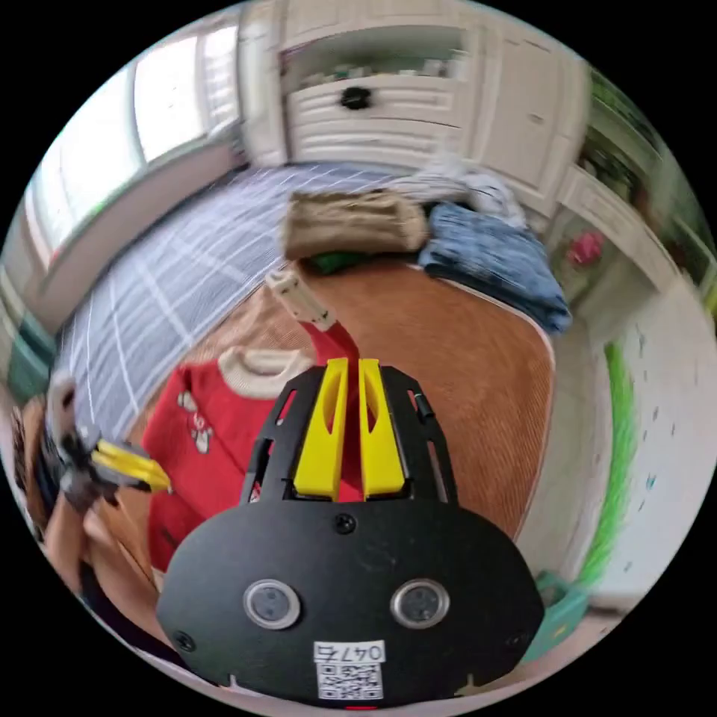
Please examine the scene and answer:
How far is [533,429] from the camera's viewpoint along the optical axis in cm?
26.6

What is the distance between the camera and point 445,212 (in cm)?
43.6

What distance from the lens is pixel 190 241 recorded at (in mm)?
564

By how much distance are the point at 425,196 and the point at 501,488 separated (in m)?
0.695

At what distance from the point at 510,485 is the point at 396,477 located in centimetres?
29.7

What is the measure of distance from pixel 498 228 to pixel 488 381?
0.430 metres

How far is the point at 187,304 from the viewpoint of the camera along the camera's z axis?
1.324 ft

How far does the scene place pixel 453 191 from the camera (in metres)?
0.464

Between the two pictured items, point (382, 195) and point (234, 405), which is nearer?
point (234, 405)

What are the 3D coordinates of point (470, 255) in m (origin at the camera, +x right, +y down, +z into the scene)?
(0.227, -0.230, 0.367)

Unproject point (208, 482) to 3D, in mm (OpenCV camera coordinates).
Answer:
(-219, 166, 225)

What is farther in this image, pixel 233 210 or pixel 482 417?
pixel 233 210

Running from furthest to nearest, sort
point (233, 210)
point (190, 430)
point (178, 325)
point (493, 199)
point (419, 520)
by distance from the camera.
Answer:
point (233, 210) → point (493, 199) → point (178, 325) → point (190, 430) → point (419, 520)

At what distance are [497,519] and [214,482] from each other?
1.314 feet

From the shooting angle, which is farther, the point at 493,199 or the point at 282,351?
the point at 493,199

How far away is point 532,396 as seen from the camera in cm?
29.1

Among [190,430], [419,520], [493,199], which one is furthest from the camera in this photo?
[493,199]

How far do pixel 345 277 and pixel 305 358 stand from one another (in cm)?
20.5

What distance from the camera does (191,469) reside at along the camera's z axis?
9.03 inches

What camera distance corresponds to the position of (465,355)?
0.329 meters

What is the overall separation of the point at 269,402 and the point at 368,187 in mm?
897

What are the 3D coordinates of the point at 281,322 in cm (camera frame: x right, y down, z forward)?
(-14.7, -8.0, 36.4)

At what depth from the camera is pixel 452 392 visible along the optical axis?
0.300 m
